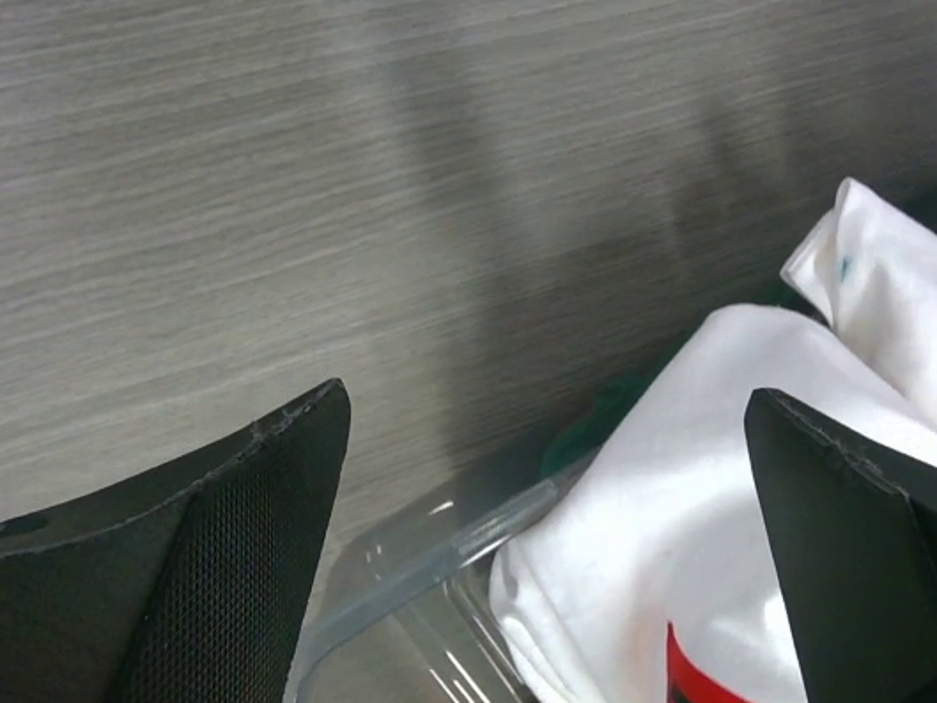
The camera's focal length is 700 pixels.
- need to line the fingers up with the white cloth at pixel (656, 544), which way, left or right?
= right
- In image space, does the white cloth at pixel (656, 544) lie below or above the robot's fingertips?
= below
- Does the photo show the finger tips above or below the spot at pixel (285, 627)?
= above
